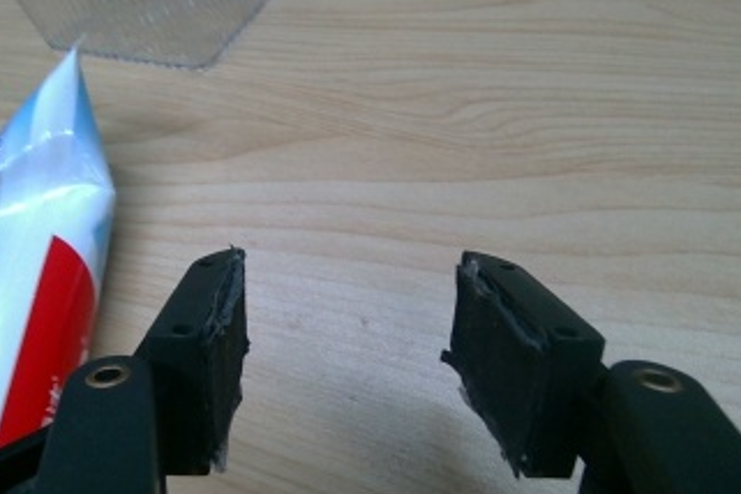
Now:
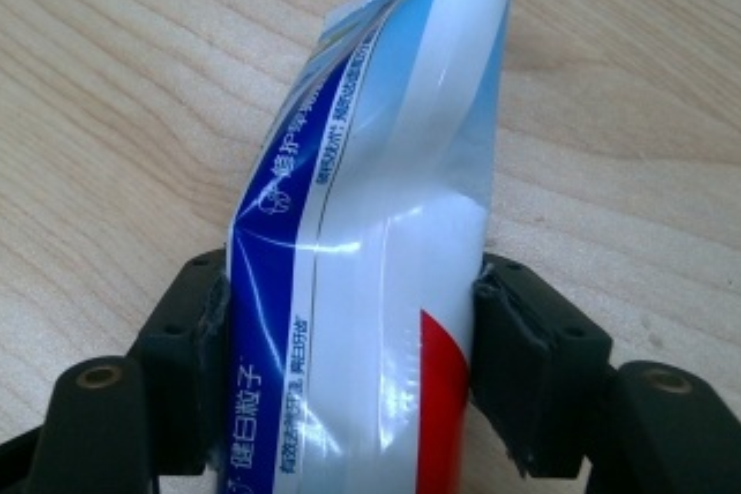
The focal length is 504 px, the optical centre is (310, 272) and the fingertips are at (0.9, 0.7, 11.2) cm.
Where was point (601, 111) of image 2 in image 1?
[214, 141]
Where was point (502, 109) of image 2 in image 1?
[155, 156]
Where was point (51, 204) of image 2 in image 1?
out of view
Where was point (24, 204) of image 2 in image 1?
out of view
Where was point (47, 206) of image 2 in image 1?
out of view
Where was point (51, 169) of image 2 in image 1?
out of view
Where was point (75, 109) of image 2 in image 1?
out of view
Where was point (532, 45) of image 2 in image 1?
[171, 122]
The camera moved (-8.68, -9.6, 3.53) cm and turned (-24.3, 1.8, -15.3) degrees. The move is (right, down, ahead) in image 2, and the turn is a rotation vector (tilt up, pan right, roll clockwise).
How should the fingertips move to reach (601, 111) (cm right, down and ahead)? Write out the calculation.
Match in image 1: (214, 141)
Lens distortion: small
Corrected for the turn = (214, 141) rotated by (24.3, -1.8, 15.3) degrees = (253, -165)
Disparity in x = 253 - 601 = -348 px
Pixels from centre = 253 - 310 = -57 px
Depth = (focal length * move right - pixels from centre * move ahead) / disparity = (504 * (-8.68) - (-57) * 3.53) / (-348) = (-4374.72 - (-201.21)) / (-348) = -4173.51 / (-348) = 12.0 cm
Right of the camera = (x - centre x) * depth / focal length = (601 - 310) * 12.0 / 504 = 6.9 cm
Down from the camera = (y - centre y) * depth / focal length = (111 - 272) * 12.0 / 504 = -3.8 cm
From the fingertips = (right, down, depth) - fingertips = (6.9, -3.8, 12.0) - (0.9, 0.7, 11.2) = (6.0, -4.5, 0.8) cm
Between the fingers? no
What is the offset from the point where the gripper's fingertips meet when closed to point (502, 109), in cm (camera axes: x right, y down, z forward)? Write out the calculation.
Match in image 1: (155, 156)
Lens distortion: small
Corrected for the turn = (155, 156) rotated by (24.3, -1.8, 15.3) degrees = (176, -166)
Disparity in x = 176 - 502 = -326 px
Pixels from centre = 176 - 310 = -134 px
Depth = (focal length * move right - pixels from centre * move ahead) / disparity = (504 * (-8.68) - (-134) * 3.53) / (-326) = (-4374.72 - (-473.02)) / (-326) = -3901.7 / (-326) = 12.0 cm
Right of the camera = (x - centre x) * depth / focal length = (502 - 310) * 12.0 / 504 = 4.6 cm
Down from the camera = (y - centre y) * depth / focal length = (109 - 272) * 12.0 / 504 = -3.9 cm
From the fingertips = (right, down, depth) - fingertips = (4.6, -3.9, 12.0) - (0.9, 0.7, 11.2) = (3.7, -4.6, 0.8) cm
Between the fingers? no
